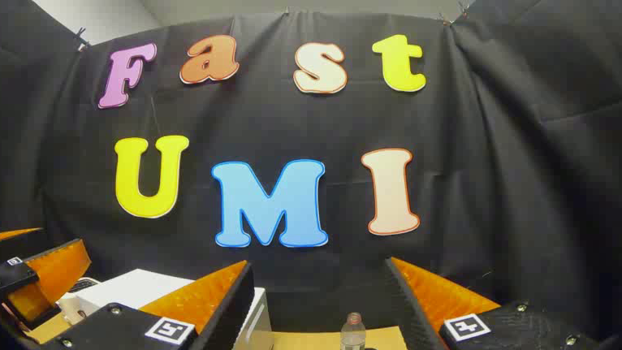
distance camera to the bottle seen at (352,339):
47.1 cm
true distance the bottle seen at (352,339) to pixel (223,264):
46.0 cm
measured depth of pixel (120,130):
74.6 cm
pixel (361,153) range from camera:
77.4 cm
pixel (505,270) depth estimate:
58.7 cm
